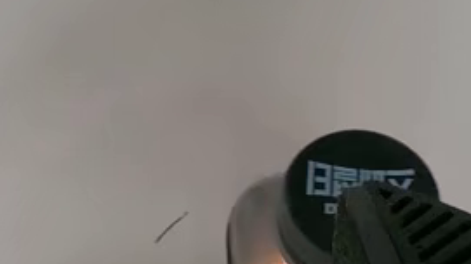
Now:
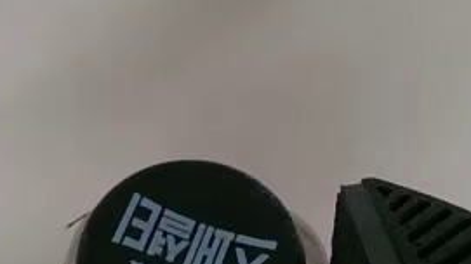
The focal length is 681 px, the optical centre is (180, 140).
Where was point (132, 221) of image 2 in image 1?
[314, 184]
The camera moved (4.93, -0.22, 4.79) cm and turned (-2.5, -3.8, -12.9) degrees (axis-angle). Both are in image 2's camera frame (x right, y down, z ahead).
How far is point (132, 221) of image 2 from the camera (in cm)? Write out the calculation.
Match in image 1: (314, 184)
Lens distortion: small
Corrected for the turn = (314, 184) rotated by (2.5, 3.8, 12.9) degrees = (351, 189)
Shift in x = 351 − 132 = 219 px
Pixels from centre = 351 − 180 = 171 px
Depth = (focal length × move right − pixels from centre × move ahead) ÷ shift = (681 × 4.93 − 171 × 4.79) ÷ 219 = (3357.33 − 819.09) ÷ 219 = 2538.24 ÷ 219 = 11.6 cm
